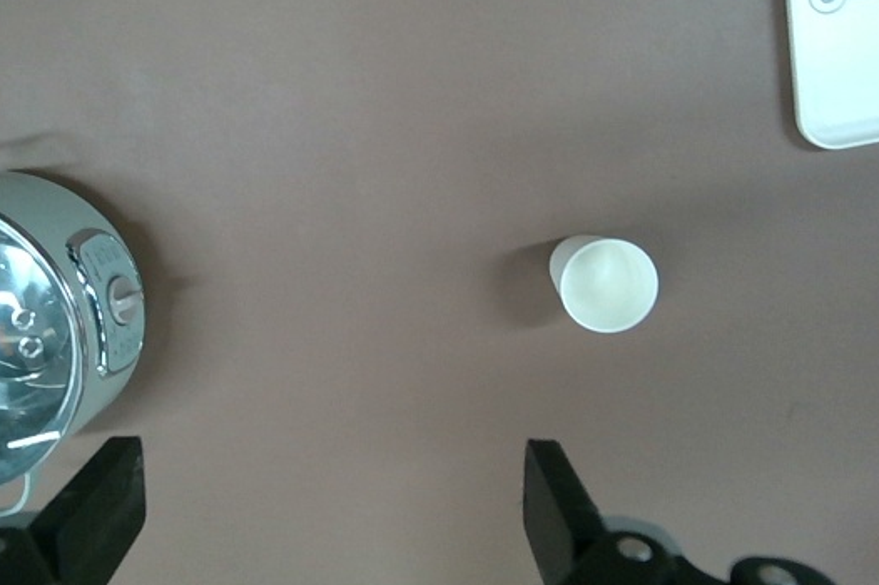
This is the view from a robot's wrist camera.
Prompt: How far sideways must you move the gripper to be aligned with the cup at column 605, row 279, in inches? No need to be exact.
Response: 8 in right, roughly.

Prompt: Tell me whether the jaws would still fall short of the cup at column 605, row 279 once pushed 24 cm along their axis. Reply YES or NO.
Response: YES

